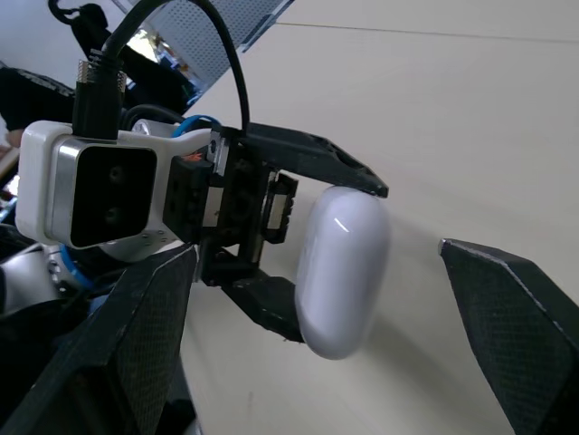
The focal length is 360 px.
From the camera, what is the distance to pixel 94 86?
0.135m

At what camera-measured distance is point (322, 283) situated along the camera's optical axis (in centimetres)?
9.8

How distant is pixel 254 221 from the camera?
0.178 metres

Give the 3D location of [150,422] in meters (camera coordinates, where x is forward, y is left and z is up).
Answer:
(0.068, 0.027, -0.039)

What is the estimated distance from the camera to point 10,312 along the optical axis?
26.9cm

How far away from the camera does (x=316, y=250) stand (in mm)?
102

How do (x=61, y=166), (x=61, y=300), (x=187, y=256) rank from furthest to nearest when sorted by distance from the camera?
(x=61, y=300)
(x=61, y=166)
(x=187, y=256)

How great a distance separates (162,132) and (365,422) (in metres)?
0.215

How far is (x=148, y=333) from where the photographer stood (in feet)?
0.222

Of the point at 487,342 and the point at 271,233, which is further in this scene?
the point at 271,233

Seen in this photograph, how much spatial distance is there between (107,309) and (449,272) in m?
0.083

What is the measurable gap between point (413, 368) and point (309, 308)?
0.122 metres

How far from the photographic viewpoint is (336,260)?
9.6cm

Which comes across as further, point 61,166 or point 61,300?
point 61,300

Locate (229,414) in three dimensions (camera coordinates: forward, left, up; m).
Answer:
(0.246, 0.044, -0.136)

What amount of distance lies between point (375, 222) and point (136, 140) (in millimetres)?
115

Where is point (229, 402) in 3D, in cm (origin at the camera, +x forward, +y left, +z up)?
(25.1, 4.4, -13.1)

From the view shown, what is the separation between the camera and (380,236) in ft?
0.316

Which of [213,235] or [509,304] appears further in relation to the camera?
[213,235]

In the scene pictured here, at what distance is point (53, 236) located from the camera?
0.137 metres

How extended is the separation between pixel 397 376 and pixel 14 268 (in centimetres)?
28.6

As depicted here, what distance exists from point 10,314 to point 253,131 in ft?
0.839

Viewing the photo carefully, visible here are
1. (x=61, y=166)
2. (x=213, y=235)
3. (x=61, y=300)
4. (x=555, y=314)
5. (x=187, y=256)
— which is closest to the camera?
(x=555, y=314)
